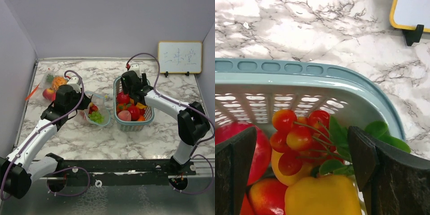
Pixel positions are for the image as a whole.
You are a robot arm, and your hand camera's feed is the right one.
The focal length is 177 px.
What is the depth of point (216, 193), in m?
0.083
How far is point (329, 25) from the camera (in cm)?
32.5
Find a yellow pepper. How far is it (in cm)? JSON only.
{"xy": [322, 197], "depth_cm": 15.4}
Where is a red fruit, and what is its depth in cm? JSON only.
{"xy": [262, 152], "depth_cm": 20.3}
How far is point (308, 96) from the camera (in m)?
0.139
